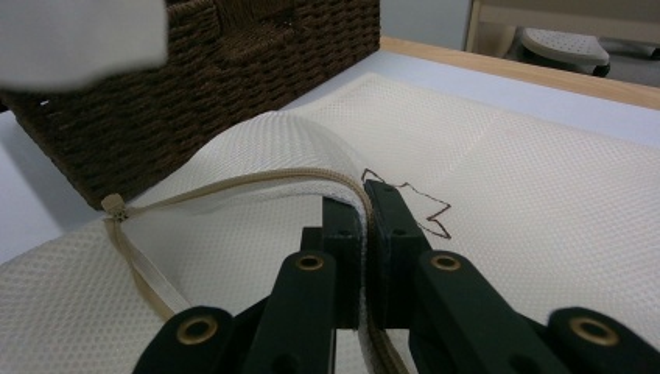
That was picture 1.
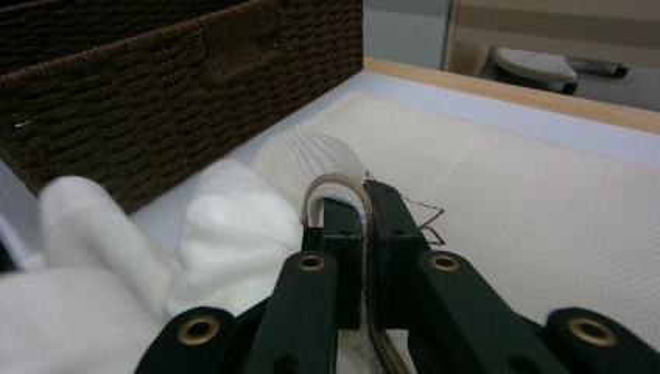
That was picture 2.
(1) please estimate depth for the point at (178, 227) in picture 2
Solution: ~25.5 centimetres.
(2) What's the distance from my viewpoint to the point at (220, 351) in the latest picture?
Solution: ~5.2 centimetres.
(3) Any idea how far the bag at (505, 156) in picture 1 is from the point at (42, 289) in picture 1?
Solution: ~32.1 centimetres.
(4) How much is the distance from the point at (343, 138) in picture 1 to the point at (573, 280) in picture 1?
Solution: ~19.2 centimetres.
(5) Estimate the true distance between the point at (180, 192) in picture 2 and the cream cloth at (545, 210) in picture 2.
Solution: ~28.2 centimetres.
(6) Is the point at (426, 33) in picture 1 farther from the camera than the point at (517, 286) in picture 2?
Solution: Yes.
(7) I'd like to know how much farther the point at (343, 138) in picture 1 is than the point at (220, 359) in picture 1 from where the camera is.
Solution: ~24.9 centimetres.
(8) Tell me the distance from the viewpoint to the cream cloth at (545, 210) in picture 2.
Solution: ~23.4 centimetres.
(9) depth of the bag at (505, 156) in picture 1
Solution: ~26.1 centimetres.
